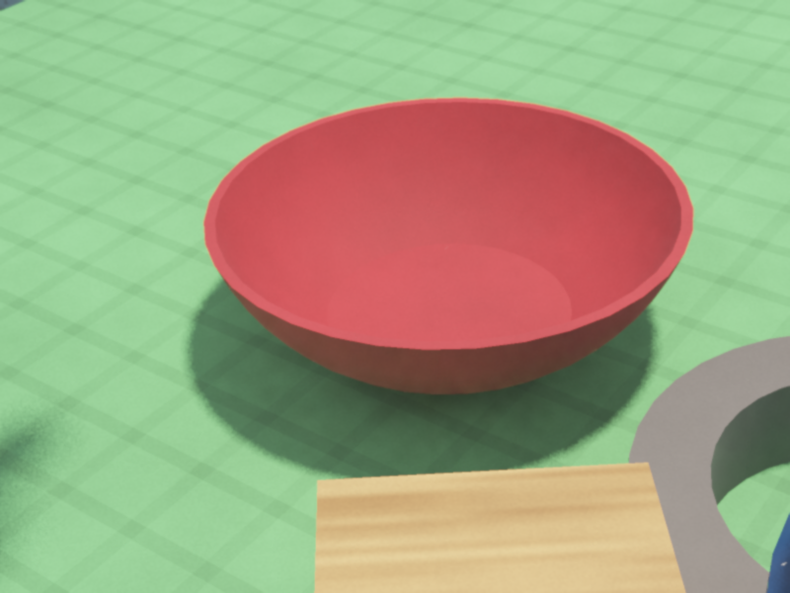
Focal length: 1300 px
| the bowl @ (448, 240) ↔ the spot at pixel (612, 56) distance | 152mm. |
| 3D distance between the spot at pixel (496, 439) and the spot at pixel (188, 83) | 236mm. |
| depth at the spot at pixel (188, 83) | 494mm. |
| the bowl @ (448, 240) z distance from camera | 384mm. |
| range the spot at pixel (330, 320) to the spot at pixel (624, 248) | 82mm. |
